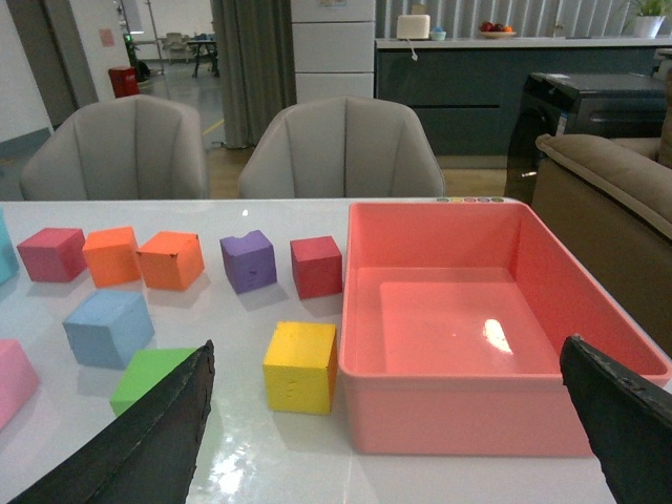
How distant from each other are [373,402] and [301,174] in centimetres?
81.7

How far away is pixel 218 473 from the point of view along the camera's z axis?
0.355m

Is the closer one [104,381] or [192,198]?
[104,381]

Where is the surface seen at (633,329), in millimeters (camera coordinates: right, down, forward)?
(244, 59, 340)

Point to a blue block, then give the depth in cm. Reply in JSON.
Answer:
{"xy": [108, 328], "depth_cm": 42.5}

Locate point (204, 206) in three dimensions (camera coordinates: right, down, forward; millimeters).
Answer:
(-271, -104, 855)

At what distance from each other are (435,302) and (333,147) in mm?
626

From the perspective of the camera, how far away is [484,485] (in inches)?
13.39

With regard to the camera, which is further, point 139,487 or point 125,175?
point 125,175

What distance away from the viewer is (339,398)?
1.376ft

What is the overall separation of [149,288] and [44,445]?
0.252 m

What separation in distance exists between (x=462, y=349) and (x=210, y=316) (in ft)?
1.034

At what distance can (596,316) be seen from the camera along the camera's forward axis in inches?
15.48

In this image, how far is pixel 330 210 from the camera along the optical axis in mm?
825

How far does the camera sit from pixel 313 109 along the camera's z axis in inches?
40.67

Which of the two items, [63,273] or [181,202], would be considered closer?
[63,273]

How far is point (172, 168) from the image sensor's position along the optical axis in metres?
1.010

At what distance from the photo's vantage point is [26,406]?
1.371 ft
